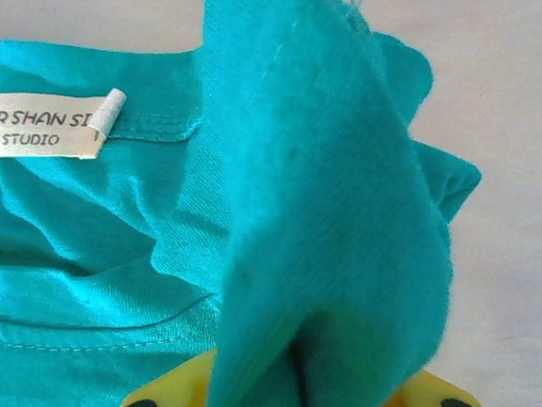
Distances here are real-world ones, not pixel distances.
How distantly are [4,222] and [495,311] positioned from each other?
0.230m

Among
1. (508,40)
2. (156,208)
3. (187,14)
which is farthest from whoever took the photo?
(508,40)

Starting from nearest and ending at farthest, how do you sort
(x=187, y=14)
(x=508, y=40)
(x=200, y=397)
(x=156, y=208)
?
(x=200, y=397) < (x=156, y=208) < (x=187, y=14) < (x=508, y=40)

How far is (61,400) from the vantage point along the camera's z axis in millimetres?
164

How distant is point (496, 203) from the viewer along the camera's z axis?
0.692 feet

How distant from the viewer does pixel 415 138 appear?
0.206 metres

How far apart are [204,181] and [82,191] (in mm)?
50

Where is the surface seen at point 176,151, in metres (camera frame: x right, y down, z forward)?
(-0.040, -0.022, 0.178)

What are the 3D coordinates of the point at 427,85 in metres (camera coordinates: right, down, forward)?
(0.079, -0.059, 0.207)

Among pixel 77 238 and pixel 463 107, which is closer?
pixel 77 238

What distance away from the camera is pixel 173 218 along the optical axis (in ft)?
0.549

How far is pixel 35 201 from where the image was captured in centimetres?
16.9

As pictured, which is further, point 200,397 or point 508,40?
point 508,40

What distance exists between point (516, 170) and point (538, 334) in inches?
3.41

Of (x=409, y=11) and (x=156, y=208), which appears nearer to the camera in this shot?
(x=156, y=208)

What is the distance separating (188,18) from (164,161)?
0.070m

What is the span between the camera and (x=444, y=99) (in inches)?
8.22

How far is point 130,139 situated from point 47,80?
4.2 centimetres

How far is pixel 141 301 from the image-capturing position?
0.168 metres

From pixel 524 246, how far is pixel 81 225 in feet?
0.699

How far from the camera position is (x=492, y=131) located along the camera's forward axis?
212 millimetres

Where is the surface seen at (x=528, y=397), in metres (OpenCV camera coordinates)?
(0.133, 0.100, 0.210)

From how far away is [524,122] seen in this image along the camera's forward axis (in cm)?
21.4
